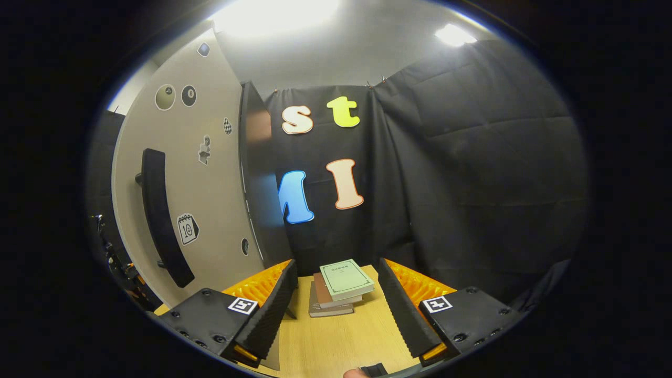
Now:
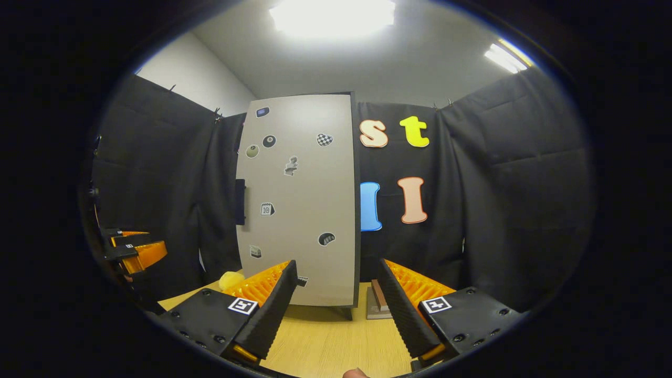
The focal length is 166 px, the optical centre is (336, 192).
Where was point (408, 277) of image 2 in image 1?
on the gripper
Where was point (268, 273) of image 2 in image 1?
on the gripper
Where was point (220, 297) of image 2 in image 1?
on the gripper
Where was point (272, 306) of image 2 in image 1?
on the gripper
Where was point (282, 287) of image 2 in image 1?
on the gripper
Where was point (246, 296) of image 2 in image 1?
on the gripper
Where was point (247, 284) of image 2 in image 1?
on the gripper
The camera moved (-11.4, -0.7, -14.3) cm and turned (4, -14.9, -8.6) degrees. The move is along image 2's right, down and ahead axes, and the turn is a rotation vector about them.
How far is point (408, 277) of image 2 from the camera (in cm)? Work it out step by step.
Same point in image 1: it moves with the camera, so can't triangulate
Depth by eye: about 9.7 cm
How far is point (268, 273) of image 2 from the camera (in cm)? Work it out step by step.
Same point in image 1: it moves with the camera, so can't triangulate
Depth by eye: about 10.8 cm
